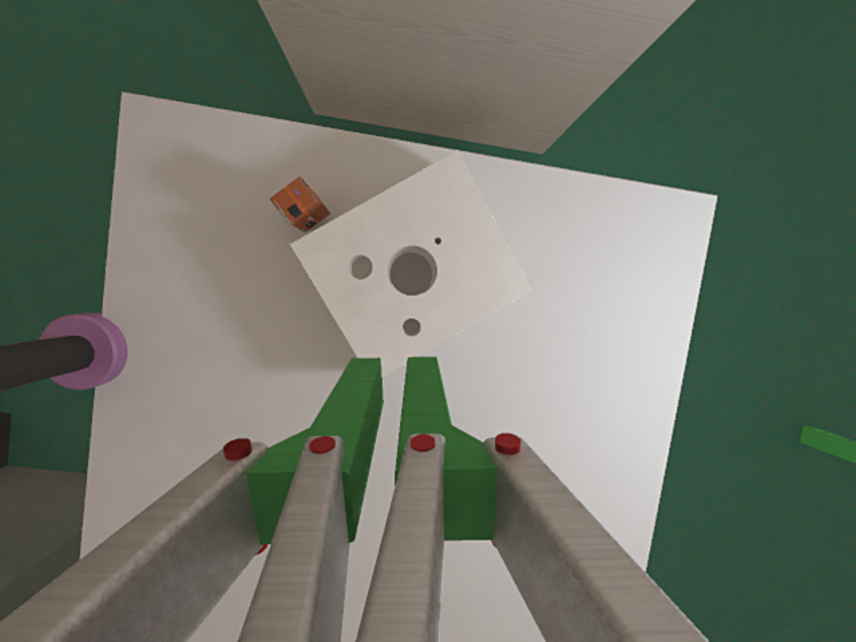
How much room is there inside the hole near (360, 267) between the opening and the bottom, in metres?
0.024
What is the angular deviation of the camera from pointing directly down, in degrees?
6
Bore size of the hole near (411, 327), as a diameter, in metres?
0.020
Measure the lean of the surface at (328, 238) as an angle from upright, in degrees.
90
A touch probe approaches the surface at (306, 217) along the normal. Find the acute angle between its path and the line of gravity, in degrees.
89
